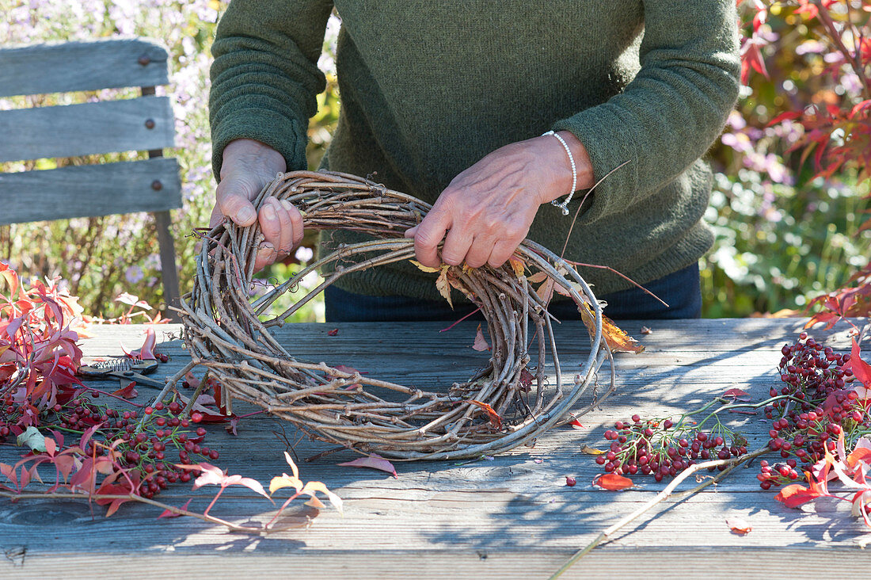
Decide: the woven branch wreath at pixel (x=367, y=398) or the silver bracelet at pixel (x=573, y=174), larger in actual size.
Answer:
The woven branch wreath
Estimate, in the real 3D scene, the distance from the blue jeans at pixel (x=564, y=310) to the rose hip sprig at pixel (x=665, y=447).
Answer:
37.3 cm
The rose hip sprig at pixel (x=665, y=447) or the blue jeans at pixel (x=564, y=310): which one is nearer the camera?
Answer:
The rose hip sprig
